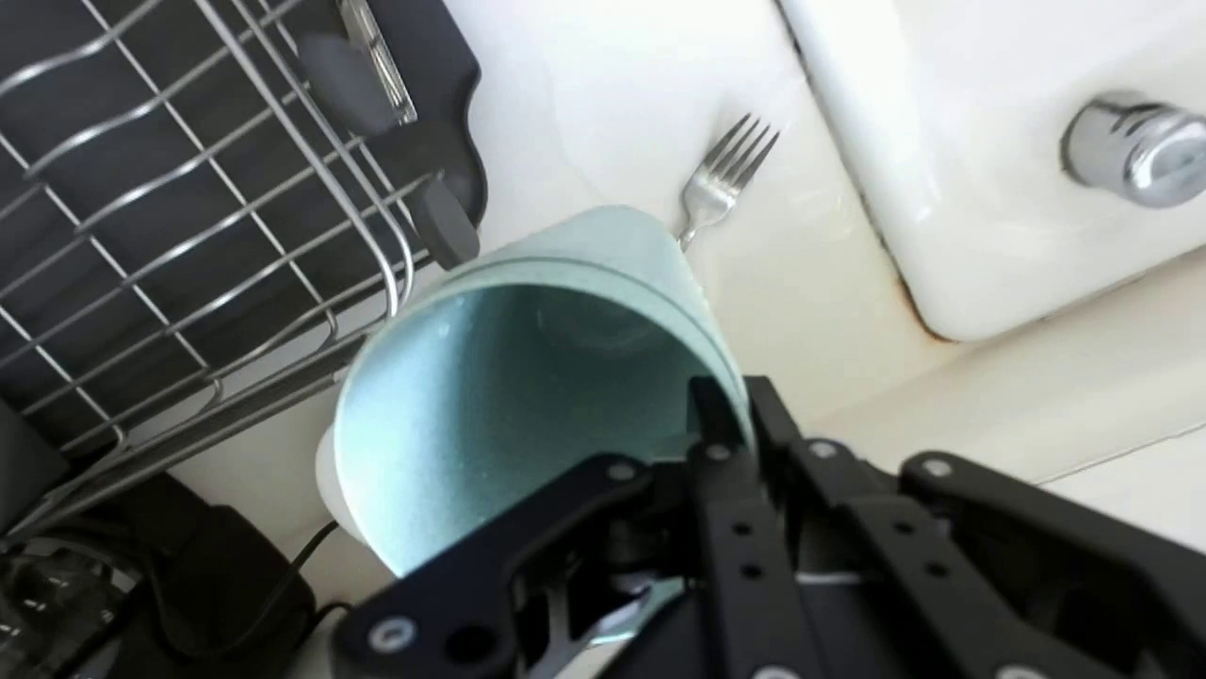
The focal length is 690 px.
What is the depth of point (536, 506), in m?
0.110
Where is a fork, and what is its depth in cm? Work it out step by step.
Pixel: (714, 194)
Opposite edges: (697, 166), (739, 194)
Apparent span = √((739 - 697)² + (194 - 166)²) = 50 px
Actual span ≈ 2.8 cm
Depth = focal length × actual span / apparent span = 690 × 2.8 / 50 = 38.6 cm
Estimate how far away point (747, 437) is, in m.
0.141
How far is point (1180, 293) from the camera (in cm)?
36.5
